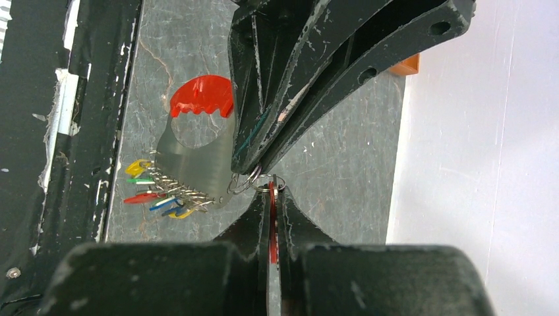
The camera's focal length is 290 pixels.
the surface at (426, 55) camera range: 80.7 centimetres.
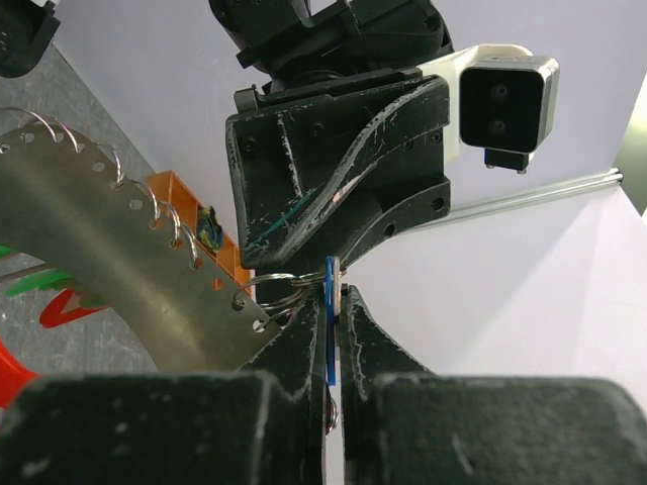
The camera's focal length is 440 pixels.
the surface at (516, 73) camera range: 19.9 centimetres.
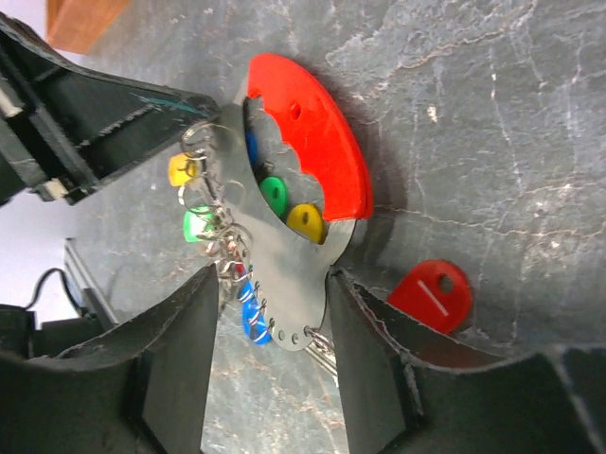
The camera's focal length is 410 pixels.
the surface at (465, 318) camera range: 12.5 centimetres.
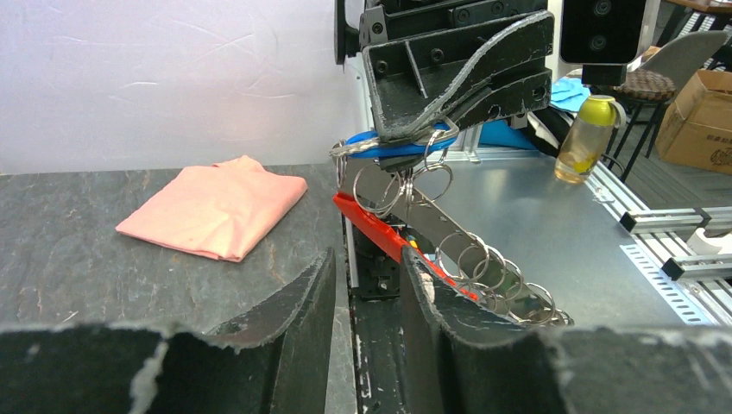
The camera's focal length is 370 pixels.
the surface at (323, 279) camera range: 10.8 centimetres.
